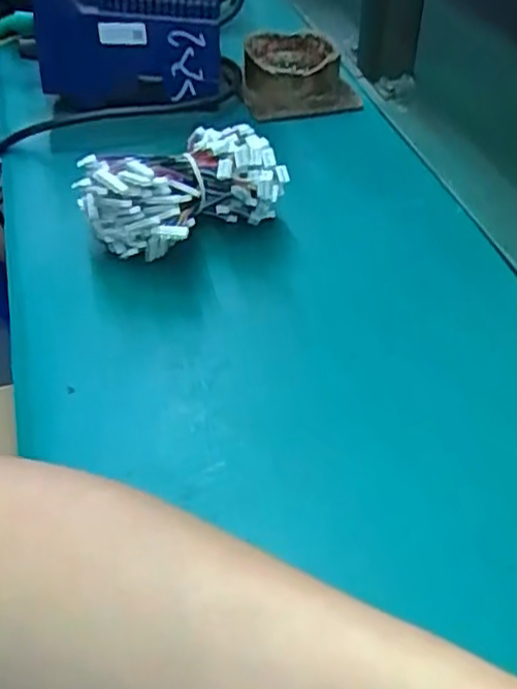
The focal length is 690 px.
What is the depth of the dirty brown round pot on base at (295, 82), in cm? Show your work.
Edges: (242, 95), (359, 96)
Real span ≈ 10.0 cm
Span in pixels = √((359 − 242)² + (96 − 95)²) = 117 px
Distance from the camera = focal length × real span ÷ span in pixels = 690 × 10.0 ÷ 117 = 59.0 cm
